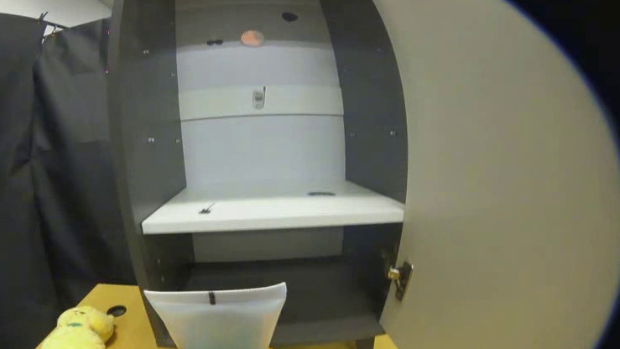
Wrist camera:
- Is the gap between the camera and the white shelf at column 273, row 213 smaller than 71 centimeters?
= yep
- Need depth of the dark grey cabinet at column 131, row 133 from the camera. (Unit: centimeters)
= 26.7
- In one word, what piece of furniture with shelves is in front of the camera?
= Cabinet
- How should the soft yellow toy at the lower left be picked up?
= Squeeze its body gently
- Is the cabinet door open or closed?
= It is open
